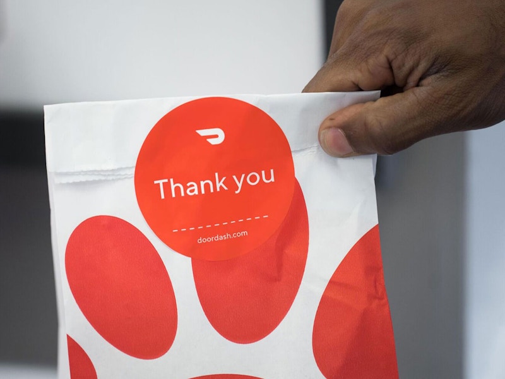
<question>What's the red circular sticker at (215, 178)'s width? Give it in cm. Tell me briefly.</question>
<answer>The width across the red circular sticker at (215, 178) works out to 7.6 cm.</answer>
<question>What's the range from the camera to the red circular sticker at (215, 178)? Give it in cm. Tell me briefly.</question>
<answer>Measured from the camera, the red circular sticker at (215, 178) is 33.9 cm away.</answer>
